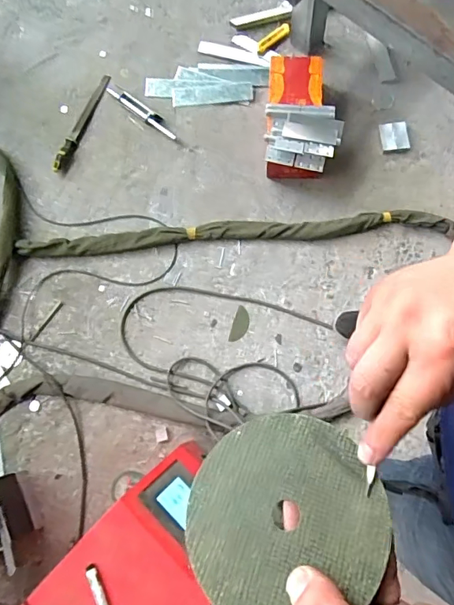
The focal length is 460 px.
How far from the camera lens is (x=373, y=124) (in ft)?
4.622

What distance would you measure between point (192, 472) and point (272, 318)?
1.558ft

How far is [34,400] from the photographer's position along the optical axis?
4.402ft

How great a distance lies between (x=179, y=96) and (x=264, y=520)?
1427mm

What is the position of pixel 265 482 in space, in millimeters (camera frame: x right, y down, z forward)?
(24, 107, 280)

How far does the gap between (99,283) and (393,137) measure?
3.300 feet

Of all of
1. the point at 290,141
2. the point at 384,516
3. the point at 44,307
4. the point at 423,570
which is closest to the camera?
the point at 384,516

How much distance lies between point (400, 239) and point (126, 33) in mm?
1129

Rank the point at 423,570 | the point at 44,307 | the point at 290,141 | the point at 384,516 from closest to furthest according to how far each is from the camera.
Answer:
the point at 384,516, the point at 423,570, the point at 290,141, the point at 44,307

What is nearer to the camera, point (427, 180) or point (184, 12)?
point (427, 180)

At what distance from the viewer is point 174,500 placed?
3.284 ft

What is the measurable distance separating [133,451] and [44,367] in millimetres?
348

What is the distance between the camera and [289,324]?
1.309 meters

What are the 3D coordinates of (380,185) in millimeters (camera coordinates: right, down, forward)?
(469, -360, 1362)

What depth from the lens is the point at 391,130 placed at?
139.5 cm

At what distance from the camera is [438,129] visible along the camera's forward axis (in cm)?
136.9

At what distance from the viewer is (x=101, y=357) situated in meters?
1.351

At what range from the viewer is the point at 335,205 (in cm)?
135.9

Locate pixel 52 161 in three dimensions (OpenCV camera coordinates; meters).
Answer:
(-0.531, -0.433, 1.435)

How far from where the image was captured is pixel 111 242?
1361mm

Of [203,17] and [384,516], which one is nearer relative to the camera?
[384,516]

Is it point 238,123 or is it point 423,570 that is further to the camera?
point 238,123

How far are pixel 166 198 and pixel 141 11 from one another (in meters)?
0.689
